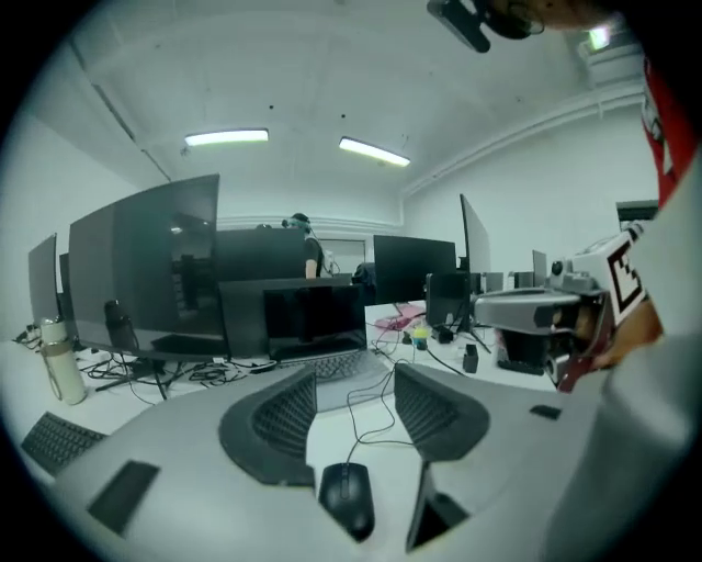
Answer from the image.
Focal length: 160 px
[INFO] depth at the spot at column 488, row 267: 0.66 m.
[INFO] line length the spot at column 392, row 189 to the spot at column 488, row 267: 3.56 m.
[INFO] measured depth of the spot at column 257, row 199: 2.81 m.
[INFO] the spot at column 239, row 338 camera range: 0.45 m.
